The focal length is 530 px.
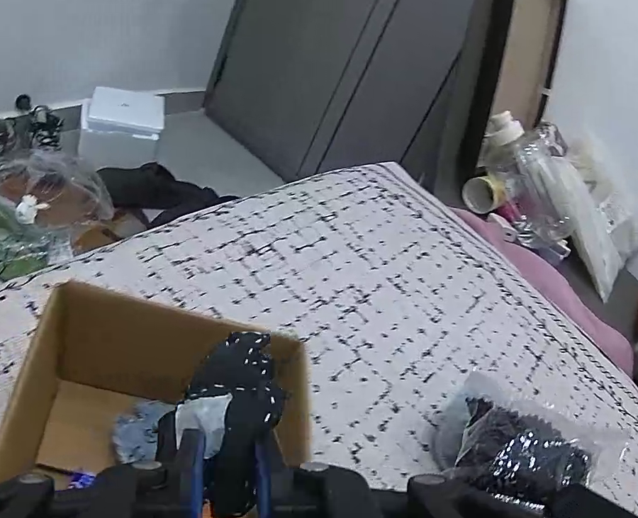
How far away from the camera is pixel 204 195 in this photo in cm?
127.8

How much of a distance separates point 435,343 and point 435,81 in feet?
2.924

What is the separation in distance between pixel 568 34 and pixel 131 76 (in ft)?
3.823

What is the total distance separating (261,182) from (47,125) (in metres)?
0.631

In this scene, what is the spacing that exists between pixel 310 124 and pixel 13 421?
1359 millimetres

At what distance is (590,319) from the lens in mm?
720

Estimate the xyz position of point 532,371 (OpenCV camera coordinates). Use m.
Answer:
(0.240, 0.117, 0.541)

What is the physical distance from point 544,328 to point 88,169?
0.966 meters

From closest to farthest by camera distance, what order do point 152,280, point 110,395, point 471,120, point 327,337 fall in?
point 110,395 < point 152,280 < point 327,337 < point 471,120

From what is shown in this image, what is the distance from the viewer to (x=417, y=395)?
456 millimetres

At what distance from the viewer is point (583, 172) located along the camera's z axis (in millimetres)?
1007

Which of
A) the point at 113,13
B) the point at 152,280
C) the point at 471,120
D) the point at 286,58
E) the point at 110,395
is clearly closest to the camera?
the point at 110,395

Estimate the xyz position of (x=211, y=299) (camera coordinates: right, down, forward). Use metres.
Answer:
(-0.089, 0.033, 0.431)

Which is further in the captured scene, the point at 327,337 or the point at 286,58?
the point at 286,58

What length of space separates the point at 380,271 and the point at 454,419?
200 mm

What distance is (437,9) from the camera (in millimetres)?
1153

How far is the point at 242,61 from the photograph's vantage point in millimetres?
1571

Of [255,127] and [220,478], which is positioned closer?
[220,478]

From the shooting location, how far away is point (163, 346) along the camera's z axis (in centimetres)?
31.0

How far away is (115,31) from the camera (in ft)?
4.151

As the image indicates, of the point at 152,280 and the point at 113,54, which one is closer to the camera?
the point at 152,280

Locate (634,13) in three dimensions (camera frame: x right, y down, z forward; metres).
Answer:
(0.677, -0.522, 0.873)

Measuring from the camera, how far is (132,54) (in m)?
1.362
